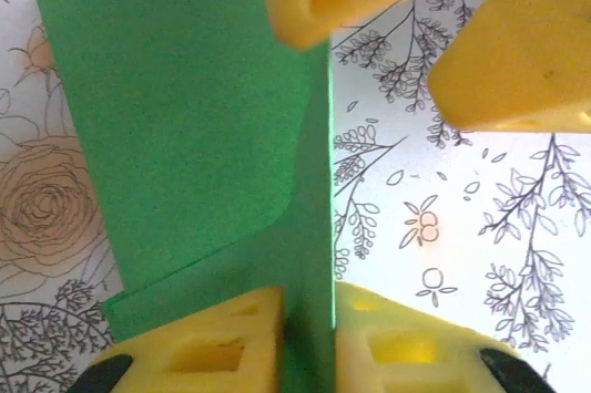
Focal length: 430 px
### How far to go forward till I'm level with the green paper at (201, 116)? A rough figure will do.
6 cm

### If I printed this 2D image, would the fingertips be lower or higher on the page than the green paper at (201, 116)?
lower

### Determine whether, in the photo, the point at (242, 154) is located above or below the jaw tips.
above

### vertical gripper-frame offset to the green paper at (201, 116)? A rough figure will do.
up: 2 cm

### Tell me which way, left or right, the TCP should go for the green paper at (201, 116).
left

